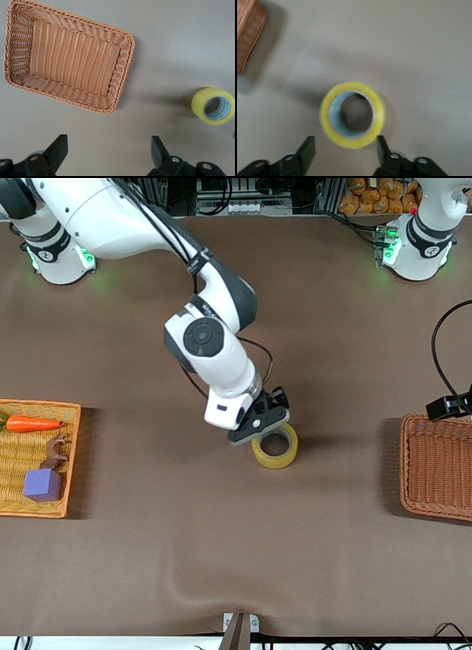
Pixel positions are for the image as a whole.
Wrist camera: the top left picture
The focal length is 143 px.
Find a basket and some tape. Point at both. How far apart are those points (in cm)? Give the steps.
Basket: pixel (124, 55), depth ≈ 40.5 cm
Tape: pixel (200, 104), depth ≈ 43.5 cm
Difference across the image ≈ 27.5 cm
Depth difference = 43.5 − 40.5 = 3.0 cm
Straight-line distance = √(difference across the image² + depth difference²) = √(27.5² + 3.0²) = 27.7 cm
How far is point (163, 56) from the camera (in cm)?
44.1
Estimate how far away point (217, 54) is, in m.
0.433
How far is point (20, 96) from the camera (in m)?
0.494
